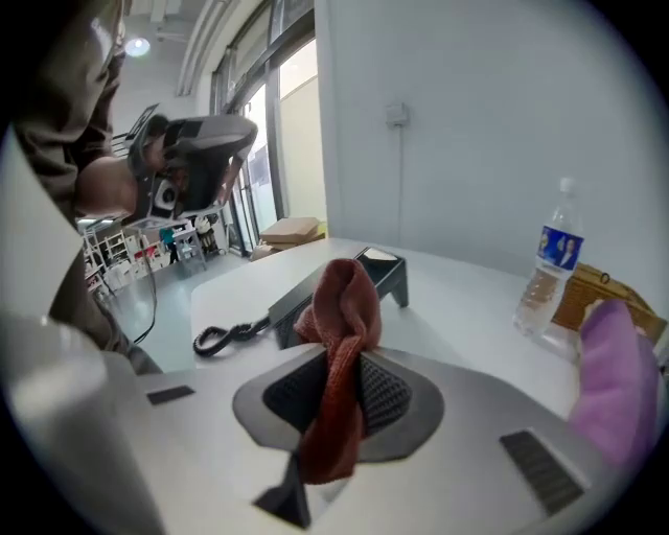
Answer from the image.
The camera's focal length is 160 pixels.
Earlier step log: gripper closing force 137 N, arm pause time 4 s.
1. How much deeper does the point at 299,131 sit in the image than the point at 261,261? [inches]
22
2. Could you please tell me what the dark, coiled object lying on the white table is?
It is a coiled cable.
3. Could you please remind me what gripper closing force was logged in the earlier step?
The logged gripper closing force was 137 N.
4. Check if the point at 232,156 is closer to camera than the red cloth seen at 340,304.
No.
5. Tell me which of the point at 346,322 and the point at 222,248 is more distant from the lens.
point at 222,248
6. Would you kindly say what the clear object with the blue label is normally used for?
It is normally used for holding water or another drink.
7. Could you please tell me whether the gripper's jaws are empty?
No, they aren't.
